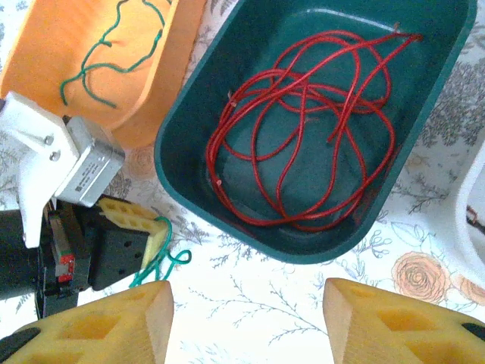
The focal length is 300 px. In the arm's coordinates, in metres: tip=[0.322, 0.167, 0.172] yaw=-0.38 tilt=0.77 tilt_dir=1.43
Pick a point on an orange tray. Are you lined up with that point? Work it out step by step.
Orange tray: at (45, 45)
Spot straight below the gripper: (288, 281)
Error right in the picture: about -0.233 m
Error up in the picture: about 0.235 m
Picture right, in the arm's axes = (cos(yaw), sin(yaw)) = (cos(-0.38), sin(-0.38)) = (0.929, -0.371)
Picture up, in the arm's axes = (-sin(yaw), cos(yaw)) = (0.371, 0.929)
Move = error right * picture right + error up * picture up = -0.233 * (0.929, -0.371) + 0.235 * (0.371, 0.929) = (-0.129, 0.305) m
Goal = tip + move = (0.322, 0.167) + (-0.129, 0.305) = (0.193, 0.472) m
Distance to move = sqrt((-0.129)^2 + 0.305^2) = 0.331 m
Lined up (within 0.02 m)? 0.331 >= 0.02, so no
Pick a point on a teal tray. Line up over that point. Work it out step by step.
Teal tray: at (190, 174)
Spot straight below the gripper: (288, 281)
Error right in the picture: about -0.076 m
Error up in the picture: about 0.089 m
Picture right, in the arm's axes = (cos(yaw), sin(yaw)) = (cos(-0.38), sin(-0.38)) = (0.929, -0.371)
Picture up, in the arm's axes = (-sin(yaw), cos(yaw)) = (0.371, 0.929)
Move = error right * picture right + error up * picture up = -0.076 * (0.929, -0.371) + 0.089 * (0.371, 0.929) = (-0.038, 0.111) m
Goal = tip + move = (0.322, 0.167) + (-0.038, 0.111) = (0.284, 0.278) m
Distance to move = sqrt((-0.038)^2 + 0.111^2) = 0.117 m
Lined up to begin with (within 0.02 m)? 0.117 >= 0.02, so no
